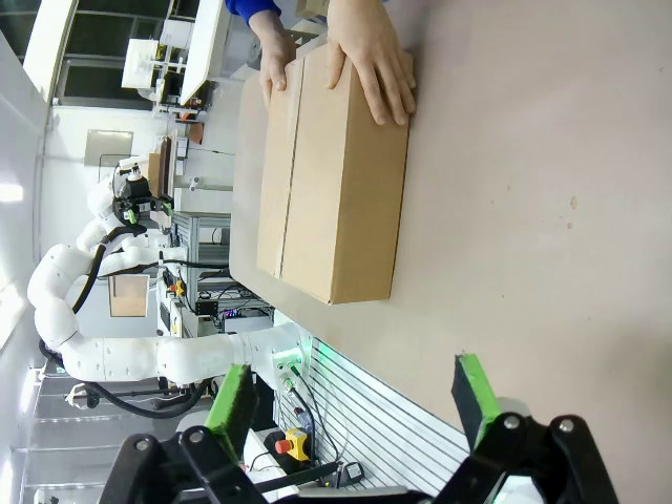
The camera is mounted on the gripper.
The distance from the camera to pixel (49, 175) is 471 cm.
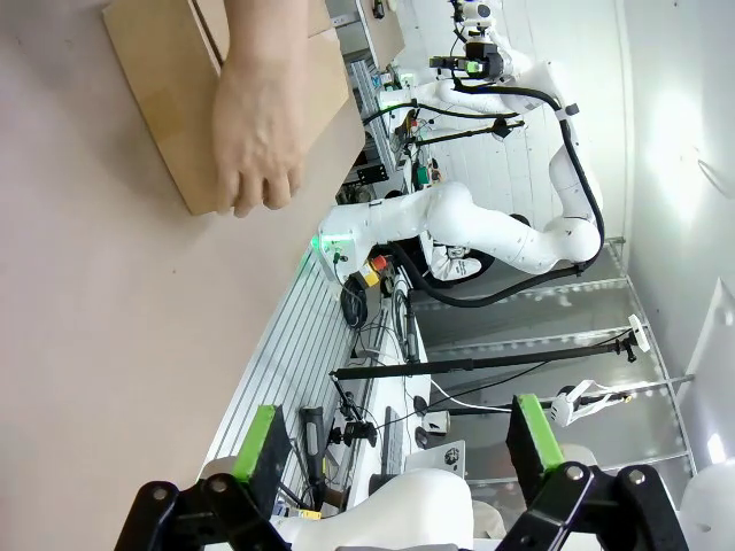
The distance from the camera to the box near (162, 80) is 36 cm.
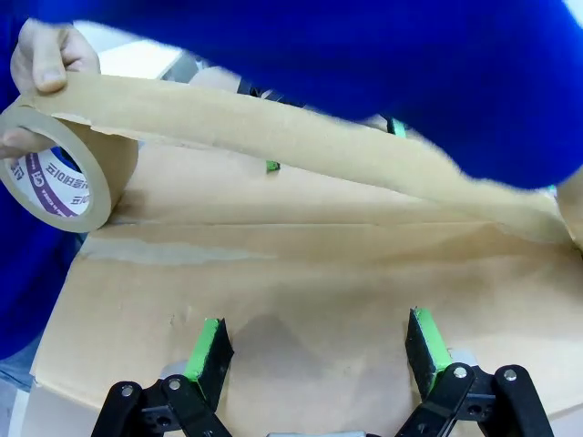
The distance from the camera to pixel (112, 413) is 8 cm.
